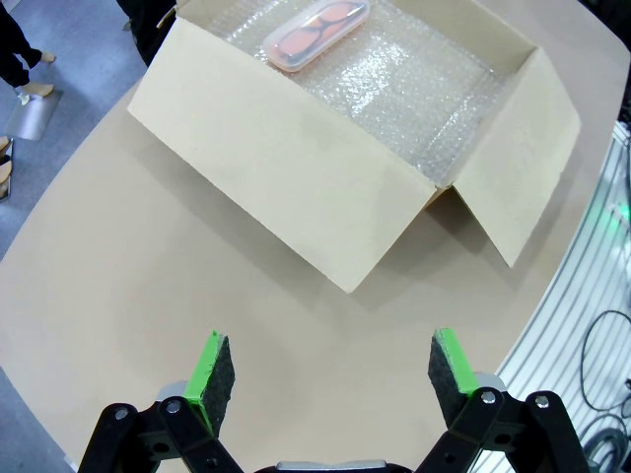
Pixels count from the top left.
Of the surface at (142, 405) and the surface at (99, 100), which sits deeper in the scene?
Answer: surface at (99, 100)
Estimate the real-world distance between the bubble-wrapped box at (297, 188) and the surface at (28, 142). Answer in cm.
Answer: 167.9
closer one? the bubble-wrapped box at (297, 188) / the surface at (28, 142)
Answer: bubble-wrapped box at (297, 188)
